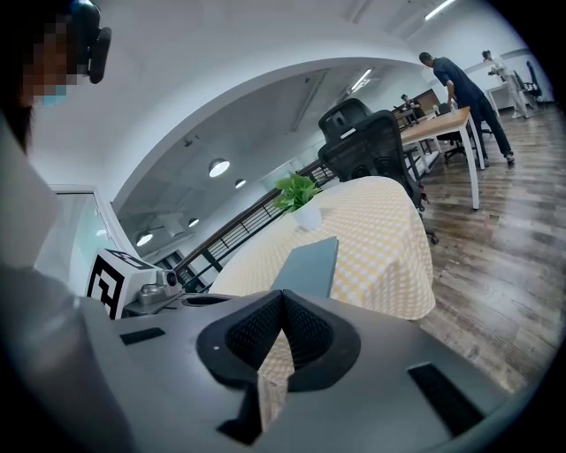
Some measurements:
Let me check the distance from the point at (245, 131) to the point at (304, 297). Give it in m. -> About 4.800 m.
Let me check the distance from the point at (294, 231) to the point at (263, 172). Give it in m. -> About 5.264 m.
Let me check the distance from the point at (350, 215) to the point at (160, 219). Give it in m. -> About 5.717 m.
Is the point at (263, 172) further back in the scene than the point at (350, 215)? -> Yes.
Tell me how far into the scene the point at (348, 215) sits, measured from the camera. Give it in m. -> About 0.392 m.
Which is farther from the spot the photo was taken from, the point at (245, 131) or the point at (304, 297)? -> The point at (245, 131).
